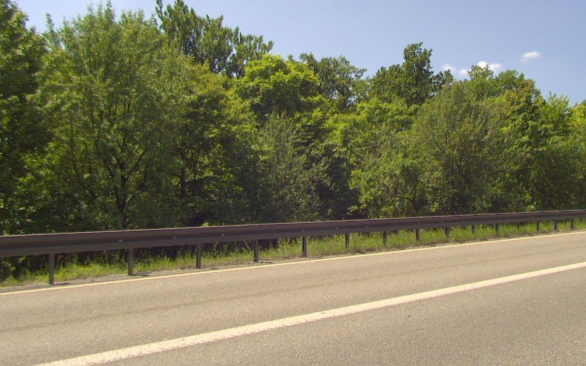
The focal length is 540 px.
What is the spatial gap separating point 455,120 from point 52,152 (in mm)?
16870

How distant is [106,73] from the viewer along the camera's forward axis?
1500cm

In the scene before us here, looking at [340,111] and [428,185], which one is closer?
[428,185]

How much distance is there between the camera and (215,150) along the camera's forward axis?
26.1m

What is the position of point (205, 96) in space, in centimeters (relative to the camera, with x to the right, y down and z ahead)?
(-312, -299, 1983)

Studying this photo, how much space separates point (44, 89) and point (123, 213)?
428 centimetres

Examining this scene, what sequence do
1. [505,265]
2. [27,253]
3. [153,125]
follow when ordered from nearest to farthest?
1. [27,253]
2. [505,265]
3. [153,125]

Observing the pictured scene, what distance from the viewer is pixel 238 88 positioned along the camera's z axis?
2786 centimetres

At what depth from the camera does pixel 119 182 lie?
1547cm

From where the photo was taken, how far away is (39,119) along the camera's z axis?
45.9ft

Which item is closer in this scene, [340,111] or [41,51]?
[41,51]

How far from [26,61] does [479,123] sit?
17.5 m

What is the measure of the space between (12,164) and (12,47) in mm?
2899

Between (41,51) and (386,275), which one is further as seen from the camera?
(41,51)

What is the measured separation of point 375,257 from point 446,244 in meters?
3.32

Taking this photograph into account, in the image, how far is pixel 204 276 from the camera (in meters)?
9.06

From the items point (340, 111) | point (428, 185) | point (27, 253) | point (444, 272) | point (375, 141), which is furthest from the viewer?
point (340, 111)

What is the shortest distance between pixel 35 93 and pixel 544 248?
43.2 ft

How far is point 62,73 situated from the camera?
16.5 metres

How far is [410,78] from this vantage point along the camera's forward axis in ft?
157

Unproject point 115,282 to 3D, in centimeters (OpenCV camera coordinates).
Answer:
(-270, 147, 849)

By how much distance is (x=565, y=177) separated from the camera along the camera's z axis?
35.7 meters

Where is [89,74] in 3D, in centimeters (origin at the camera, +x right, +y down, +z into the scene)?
(-514, -264, 1416)
